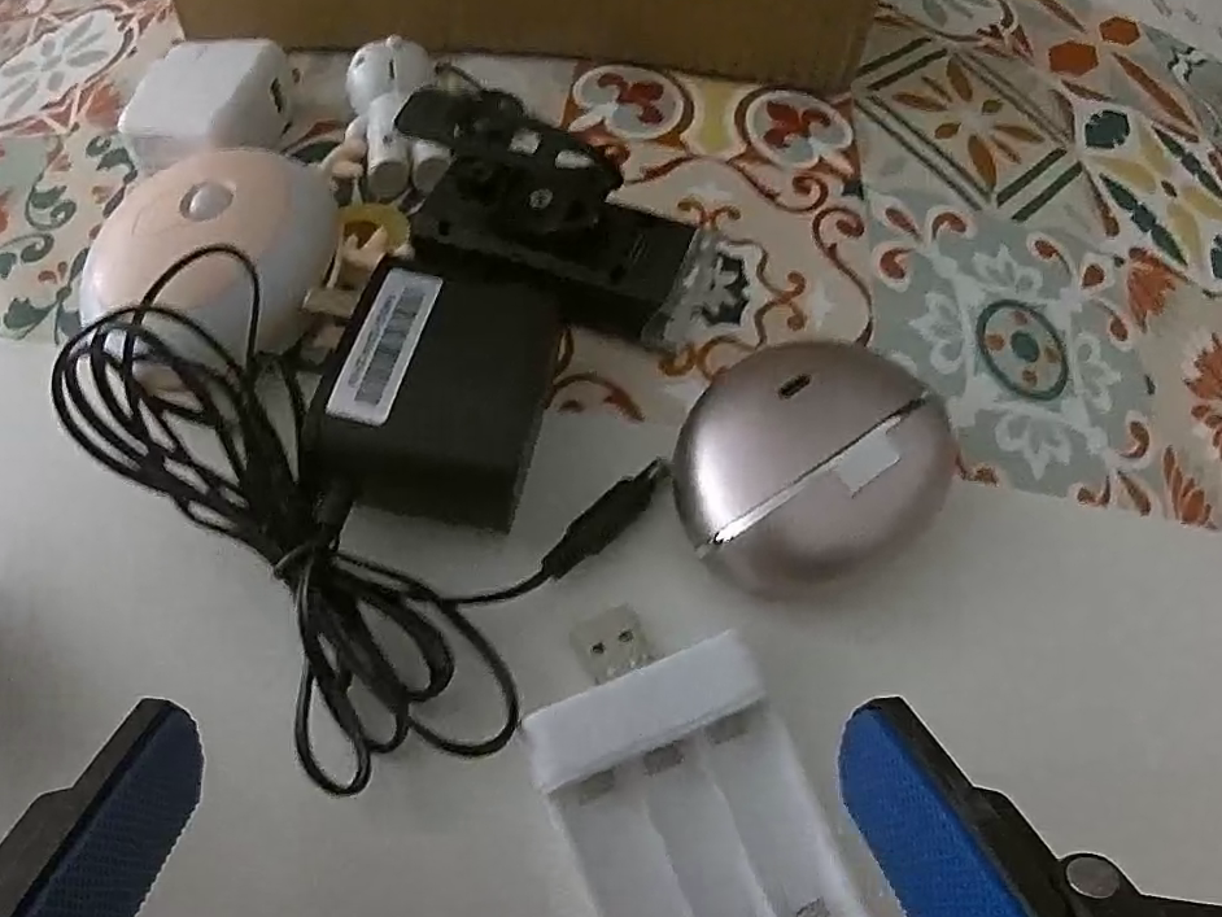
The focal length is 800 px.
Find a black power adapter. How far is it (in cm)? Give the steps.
Pixel: (443, 401)
Edges: (396, 514), (465, 279)
Size in the image = sqrt((465 - 396)^2 + (514 - 279)^2) = 245 px
Physical size ≈ 5.0 cm
Depth = focal length * physical size / size in the image = 800 * 5.0 / 245 = 16.3 cm
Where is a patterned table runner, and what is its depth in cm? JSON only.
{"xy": [1156, 213], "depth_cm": 20.5}
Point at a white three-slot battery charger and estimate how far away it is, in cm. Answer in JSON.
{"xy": [695, 868], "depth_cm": 13.3}
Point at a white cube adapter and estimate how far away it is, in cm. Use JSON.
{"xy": [203, 103], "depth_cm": 19.8}
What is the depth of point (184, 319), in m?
0.148
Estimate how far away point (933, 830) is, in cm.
8.0
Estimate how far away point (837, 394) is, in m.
0.147
